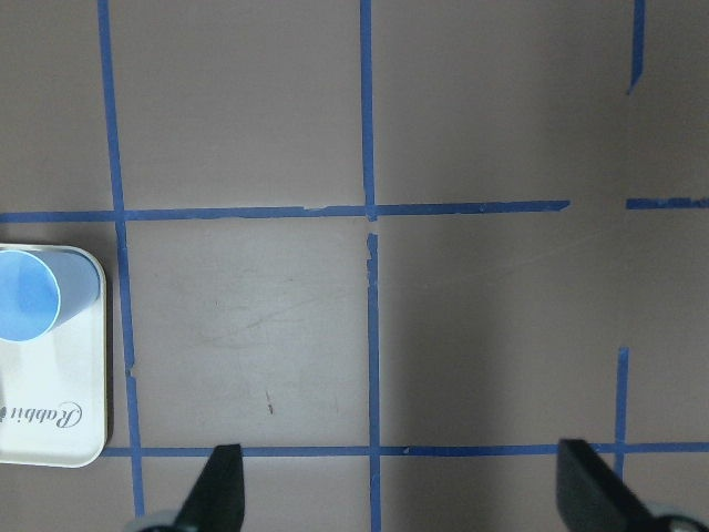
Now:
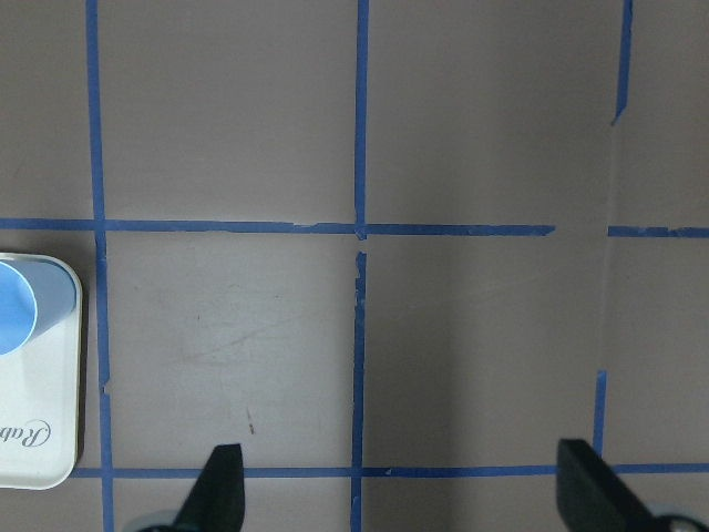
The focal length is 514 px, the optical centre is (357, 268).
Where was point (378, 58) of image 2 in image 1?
[383, 38]
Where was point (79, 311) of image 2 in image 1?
[103, 298]
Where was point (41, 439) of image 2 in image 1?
[73, 420]
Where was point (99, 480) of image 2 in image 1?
[128, 459]
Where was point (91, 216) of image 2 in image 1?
[111, 207]
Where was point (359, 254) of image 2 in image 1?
[370, 235]
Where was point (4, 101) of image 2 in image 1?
[27, 99]
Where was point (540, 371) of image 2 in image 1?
[557, 349]
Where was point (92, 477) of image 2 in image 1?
[122, 456]
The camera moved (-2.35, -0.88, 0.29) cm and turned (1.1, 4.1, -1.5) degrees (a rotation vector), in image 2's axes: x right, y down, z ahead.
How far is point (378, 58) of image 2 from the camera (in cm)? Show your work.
Same point in image 1: (383, 38)
Lens distortion: small
With the camera's turn undone = (383, 38) rotated by (-1.1, -4.1, 1.5) degrees = (352, 50)
Parallax in x = 352 - 378 = -26 px
Pixels from centre = 352 - 357 = -5 px
Depth = (focal length * move right - pixels from centre * move ahead) / parallax = (514 * (-2.35) - (-5) * 0.29) / (-26) = (-1207.9 - (-1.45)) / (-26) = -1206.45 / (-26) = 46.4 cm
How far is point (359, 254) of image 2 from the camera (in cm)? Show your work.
Same point in image 1: (370, 235)
Lens distortion: small
With the camera's turn undone = (370, 235) rotated by (-1.1, -4.1, 1.5) degrees = (334, 245)
Parallax in x = 334 - 359 = -25 px
Pixels from centre = 334 - 357 = -23 px
Depth = (focal length * move right - pixels from centre * move ahead) / parallax = (514 * (-2.35) - (-23) * 0.29) / (-25) = (-1207.9 - (-6.67)) / (-25) = -1201.23 / (-25) = 48.0 cm
